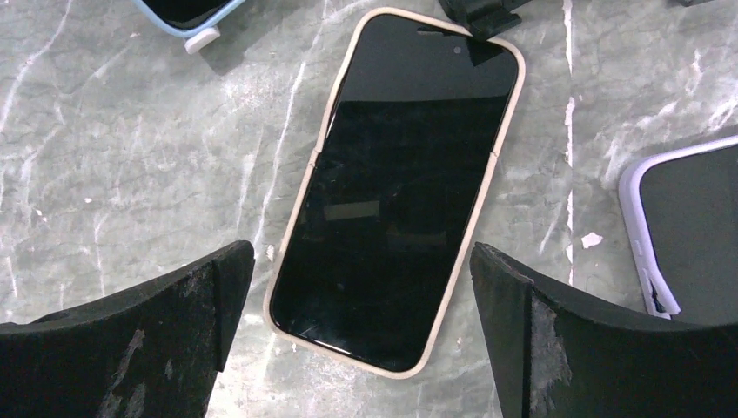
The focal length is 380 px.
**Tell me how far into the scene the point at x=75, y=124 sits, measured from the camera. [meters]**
0.186 m from the camera.

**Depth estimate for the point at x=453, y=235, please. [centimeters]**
Roughly 16.1 cm from the viewpoint.

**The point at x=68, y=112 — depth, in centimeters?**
About 18.6 cm from the camera.

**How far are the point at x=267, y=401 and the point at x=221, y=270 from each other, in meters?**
Estimated: 0.091 m.

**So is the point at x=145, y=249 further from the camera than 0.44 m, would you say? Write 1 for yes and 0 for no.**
0

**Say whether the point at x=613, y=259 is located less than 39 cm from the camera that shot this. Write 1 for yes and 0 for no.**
1

